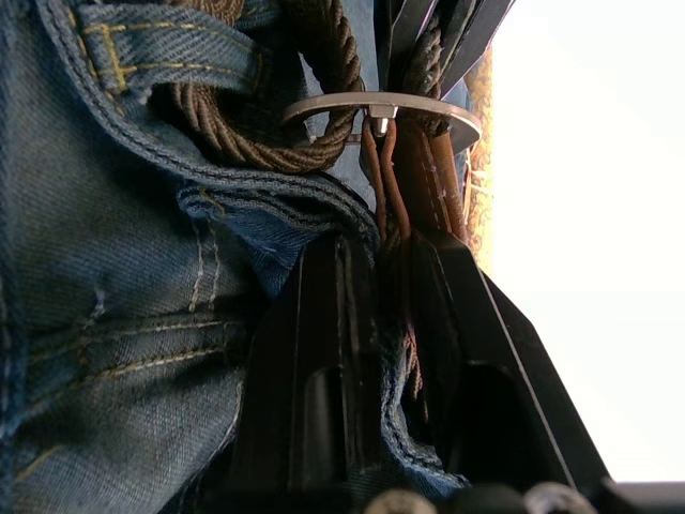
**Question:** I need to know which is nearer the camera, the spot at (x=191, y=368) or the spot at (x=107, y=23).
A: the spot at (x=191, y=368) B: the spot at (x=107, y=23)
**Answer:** B

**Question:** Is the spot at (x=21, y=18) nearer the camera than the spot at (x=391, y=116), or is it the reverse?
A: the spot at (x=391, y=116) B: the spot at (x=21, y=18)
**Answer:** B

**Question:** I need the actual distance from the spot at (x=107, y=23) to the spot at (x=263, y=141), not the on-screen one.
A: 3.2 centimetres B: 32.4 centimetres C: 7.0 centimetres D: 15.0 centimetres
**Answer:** A

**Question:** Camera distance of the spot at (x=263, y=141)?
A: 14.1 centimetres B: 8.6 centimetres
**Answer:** B

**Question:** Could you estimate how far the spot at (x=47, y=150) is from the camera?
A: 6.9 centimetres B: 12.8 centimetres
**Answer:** A

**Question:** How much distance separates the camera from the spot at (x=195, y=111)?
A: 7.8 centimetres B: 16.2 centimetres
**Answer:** A

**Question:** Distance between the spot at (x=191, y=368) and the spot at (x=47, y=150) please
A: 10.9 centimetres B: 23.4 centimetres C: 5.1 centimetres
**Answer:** C

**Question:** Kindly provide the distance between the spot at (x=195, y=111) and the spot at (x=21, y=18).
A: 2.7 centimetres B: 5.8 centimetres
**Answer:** A

